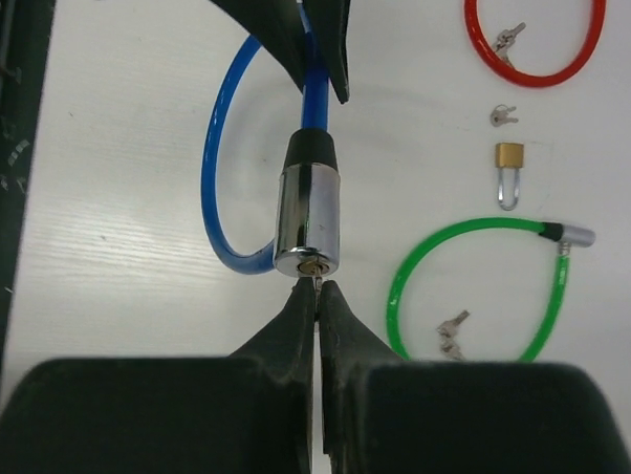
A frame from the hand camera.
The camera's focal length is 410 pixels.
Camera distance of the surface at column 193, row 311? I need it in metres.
Close to 0.394 metres.
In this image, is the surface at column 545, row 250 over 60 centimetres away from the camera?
no
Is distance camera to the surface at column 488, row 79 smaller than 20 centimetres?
no
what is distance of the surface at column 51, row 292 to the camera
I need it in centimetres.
The surface at column 51, row 292 sits about 37.3 centimetres away.
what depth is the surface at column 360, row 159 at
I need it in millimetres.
The depth is 426 millimetres.
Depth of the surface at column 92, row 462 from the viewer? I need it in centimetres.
Close to 3.0 centimetres.
